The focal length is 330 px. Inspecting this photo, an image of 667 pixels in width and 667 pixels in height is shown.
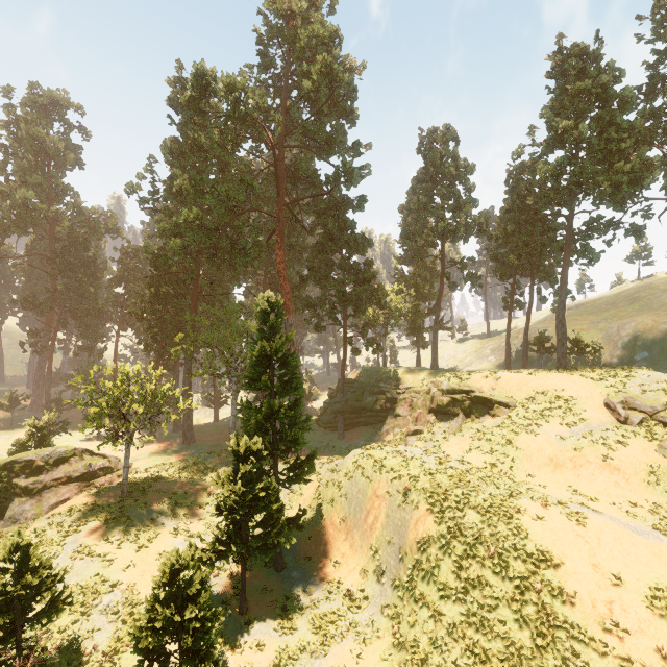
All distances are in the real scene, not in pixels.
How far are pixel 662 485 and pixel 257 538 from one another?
902 inches

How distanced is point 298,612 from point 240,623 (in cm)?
282

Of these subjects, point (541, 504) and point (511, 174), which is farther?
point (511, 174)

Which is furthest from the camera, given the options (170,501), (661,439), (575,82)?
(575,82)

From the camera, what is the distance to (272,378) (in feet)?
66.0

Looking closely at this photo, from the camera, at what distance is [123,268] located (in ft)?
184

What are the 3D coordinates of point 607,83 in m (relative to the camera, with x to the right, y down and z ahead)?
(22.46, -20.49, 27.38)

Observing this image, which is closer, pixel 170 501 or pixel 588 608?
pixel 588 608

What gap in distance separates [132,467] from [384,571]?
1092 inches

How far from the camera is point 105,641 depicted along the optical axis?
14859 mm

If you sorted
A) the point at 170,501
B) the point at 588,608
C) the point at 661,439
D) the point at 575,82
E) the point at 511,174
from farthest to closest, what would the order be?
the point at 511,174 > the point at 575,82 > the point at 170,501 > the point at 661,439 > the point at 588,608

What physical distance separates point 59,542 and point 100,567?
460 cm

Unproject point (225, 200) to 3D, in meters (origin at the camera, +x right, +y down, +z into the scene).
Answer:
(-9.87, -12.16, 30.52)

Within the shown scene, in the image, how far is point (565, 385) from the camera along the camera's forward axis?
86.7 feet

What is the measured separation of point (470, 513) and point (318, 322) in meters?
25.9

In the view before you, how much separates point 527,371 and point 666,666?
2192cm

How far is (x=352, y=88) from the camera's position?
35031 mm

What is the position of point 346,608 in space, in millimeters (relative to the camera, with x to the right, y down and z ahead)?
(662, 13960, 16953)

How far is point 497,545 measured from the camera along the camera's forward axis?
1492 cm

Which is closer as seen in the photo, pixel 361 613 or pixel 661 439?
pixel 361 613

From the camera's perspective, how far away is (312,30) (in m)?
32.1

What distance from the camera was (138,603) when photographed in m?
16.6

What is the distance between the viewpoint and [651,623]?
1152 cm
